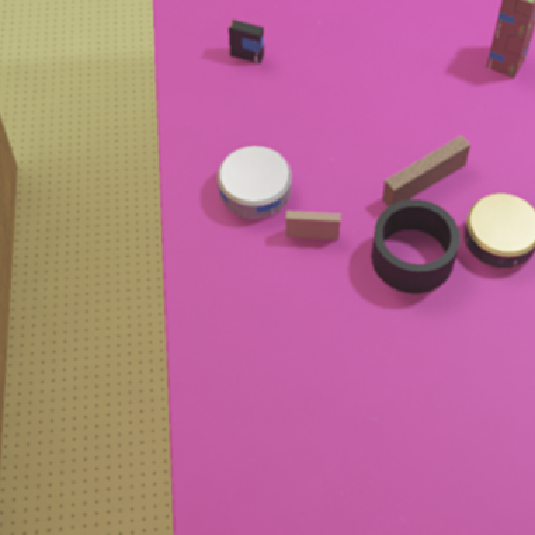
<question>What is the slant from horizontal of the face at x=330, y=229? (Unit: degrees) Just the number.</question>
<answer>90</answer>
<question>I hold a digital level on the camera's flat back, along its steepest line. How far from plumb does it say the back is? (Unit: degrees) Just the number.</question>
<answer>58</answer>
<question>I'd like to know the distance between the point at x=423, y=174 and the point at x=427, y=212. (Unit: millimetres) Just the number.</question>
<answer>56</answer>
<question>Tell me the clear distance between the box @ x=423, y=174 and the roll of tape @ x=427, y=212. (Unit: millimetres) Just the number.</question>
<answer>21</answer>
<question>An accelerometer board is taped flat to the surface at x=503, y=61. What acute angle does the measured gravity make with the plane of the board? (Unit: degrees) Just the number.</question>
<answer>0</answer>
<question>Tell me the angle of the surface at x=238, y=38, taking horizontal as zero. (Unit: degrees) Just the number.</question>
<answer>89</answer>
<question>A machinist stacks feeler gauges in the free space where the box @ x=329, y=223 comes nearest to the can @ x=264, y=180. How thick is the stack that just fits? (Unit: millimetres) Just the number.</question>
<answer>22</answer>
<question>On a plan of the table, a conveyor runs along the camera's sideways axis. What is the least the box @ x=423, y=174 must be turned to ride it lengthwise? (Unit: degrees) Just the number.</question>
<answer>35</answer>
